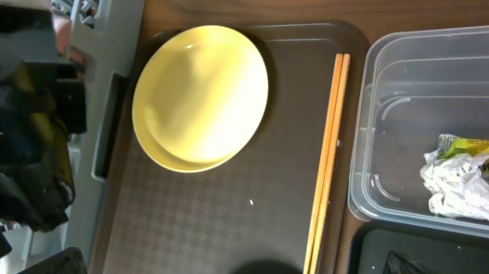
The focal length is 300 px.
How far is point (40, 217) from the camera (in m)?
0.224
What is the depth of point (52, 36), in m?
0.249
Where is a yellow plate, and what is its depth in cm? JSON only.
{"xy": [200, 95], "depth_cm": 38.5}
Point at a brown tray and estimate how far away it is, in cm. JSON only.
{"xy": [202, 231], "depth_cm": 35.7}
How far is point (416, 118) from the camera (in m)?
0.287
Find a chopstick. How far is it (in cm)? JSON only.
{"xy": [337, 95], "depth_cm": 31.7}
